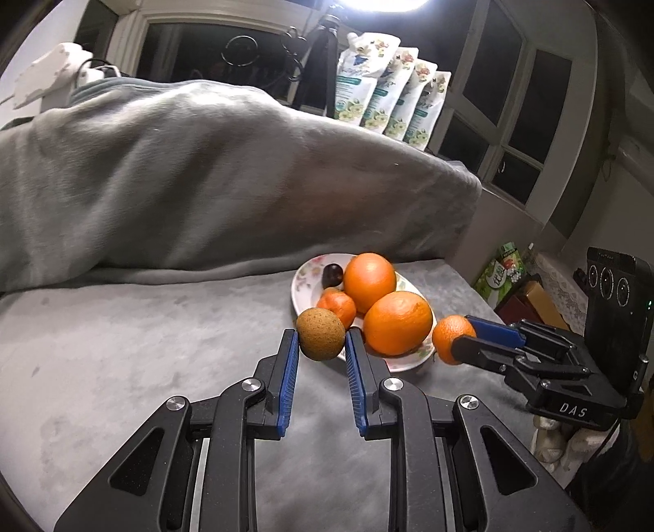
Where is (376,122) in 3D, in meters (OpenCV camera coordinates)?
(0.111, -0.305, 0.442)

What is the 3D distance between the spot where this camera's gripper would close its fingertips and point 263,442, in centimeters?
10.8

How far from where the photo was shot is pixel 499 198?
49.4 centimetres

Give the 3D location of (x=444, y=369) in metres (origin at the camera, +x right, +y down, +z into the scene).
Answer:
(0.146, 0.116, 0.260)

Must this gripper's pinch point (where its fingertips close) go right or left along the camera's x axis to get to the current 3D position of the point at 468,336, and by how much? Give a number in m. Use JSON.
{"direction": "right", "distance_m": 0.096}

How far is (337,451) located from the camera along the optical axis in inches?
6.44

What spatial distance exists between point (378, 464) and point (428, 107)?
63.8 centimetres

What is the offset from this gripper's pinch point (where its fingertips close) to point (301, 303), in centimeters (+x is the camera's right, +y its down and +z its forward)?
(-2.1, -0.2, 12.4)

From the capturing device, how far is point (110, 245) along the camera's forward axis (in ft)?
0.63

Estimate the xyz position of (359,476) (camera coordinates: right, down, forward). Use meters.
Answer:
(0.029, 0.160, 0.147)

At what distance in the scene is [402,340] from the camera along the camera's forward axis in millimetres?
219

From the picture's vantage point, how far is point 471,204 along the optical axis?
0.43 metres

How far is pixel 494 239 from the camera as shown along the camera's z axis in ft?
2.05

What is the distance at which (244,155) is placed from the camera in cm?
21.9

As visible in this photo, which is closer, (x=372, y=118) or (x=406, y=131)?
(x=372, y=118)

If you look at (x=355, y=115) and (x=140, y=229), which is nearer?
(x=140, y=229)

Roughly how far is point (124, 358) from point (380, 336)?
23.9 centimetres

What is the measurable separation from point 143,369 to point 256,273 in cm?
18.3

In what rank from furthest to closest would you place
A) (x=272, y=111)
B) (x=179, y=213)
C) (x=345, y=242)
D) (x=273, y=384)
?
(x=345, y=242)
(x=179, y=213)
(x=272, y=111)
(x=273, y=384)

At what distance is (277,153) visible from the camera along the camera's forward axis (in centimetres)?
22.6

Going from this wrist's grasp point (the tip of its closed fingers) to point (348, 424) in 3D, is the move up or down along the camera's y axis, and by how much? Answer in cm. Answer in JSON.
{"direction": "down", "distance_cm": 9.6}

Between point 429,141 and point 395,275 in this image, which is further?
point 429,141

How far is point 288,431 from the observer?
0.554 feet

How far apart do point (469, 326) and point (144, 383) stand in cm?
25.9

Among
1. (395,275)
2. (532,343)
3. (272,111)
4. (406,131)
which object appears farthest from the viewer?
(406,131)

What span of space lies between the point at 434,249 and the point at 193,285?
43.1cm

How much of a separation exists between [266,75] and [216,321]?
55.55 inches
